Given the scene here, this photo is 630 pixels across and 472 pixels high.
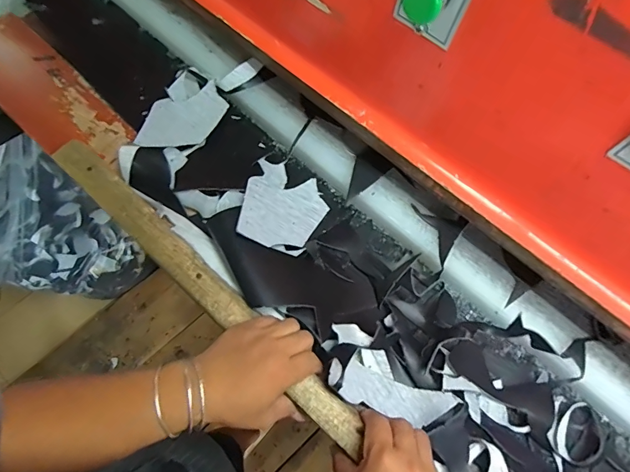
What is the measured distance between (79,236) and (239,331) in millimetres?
850

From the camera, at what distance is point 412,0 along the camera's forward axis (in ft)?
1.060

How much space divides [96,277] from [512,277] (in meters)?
1.103

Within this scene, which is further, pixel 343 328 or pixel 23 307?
pixel 23 307

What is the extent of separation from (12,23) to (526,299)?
2.756 feet

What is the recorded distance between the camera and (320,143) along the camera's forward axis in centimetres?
53.3

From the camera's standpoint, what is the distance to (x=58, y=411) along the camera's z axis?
30.5cm

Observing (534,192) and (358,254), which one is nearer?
(534,192)

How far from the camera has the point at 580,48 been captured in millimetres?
295

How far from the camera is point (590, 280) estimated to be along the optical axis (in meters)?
0.427

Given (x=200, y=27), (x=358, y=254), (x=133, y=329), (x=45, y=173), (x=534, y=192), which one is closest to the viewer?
(x=534, y=192)

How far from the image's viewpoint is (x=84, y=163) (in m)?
0.471

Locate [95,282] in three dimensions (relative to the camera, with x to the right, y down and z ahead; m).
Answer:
(-0.655, 0.138, 1.153)

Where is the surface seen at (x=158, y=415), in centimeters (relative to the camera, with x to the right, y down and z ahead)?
(-13.1, 15.1, 32.7)

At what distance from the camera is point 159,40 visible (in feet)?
2.093

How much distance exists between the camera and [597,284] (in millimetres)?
424

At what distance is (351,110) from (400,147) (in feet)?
0.242

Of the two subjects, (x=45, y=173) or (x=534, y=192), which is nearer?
(x=534, y=192)

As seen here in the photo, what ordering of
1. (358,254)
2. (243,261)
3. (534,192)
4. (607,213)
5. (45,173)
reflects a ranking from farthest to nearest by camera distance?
(45,173)
(358,254)
(243,261)
(534,192)
(607,213)

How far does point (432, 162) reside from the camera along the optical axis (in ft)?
1.523

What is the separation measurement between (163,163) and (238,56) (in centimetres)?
19.7

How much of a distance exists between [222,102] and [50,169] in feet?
1.857

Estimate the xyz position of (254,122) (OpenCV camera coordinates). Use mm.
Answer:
(-89, -167, 581)
